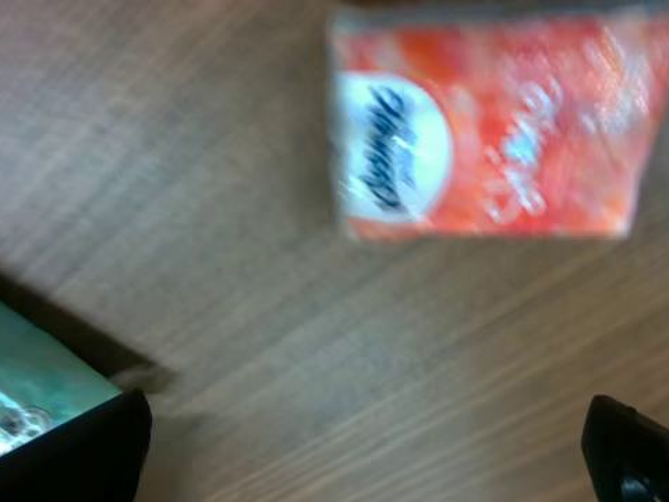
Which one's further back, the point at (480, 120) or the point at (552, 416)?
Answer:
the point at (552, 416)
Tell me the distance from the camera to the point at (436, 70).
Answer:
9.1 cm
Which one is closer up, the point at (92, 180) or the point at (505, 386)?
Answer:
the point at (92, 180)
Find the distance between the point at (495, 340) and the point at (317, 310).
Answer:
6.6 cm
